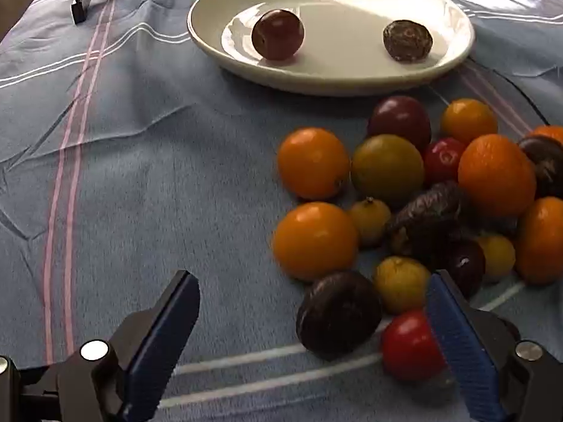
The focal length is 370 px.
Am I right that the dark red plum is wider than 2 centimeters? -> yes
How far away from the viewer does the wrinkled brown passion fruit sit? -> That's 28.0 centimeters.
